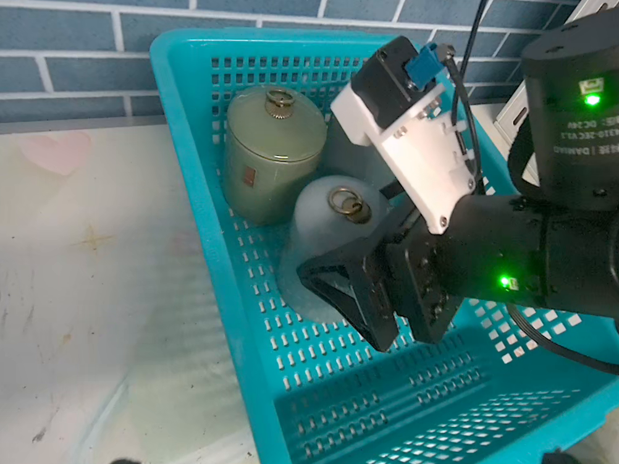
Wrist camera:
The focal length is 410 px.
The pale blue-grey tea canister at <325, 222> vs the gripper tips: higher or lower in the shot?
Higher

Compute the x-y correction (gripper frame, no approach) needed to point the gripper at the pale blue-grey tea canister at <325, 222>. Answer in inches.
Left by 0.4 inches, down by 1.5 inches

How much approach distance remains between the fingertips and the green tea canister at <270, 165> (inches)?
About 9.6 inches

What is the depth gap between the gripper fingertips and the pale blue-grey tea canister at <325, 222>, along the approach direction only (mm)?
About 193 millimeters

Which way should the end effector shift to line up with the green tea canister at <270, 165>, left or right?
Left

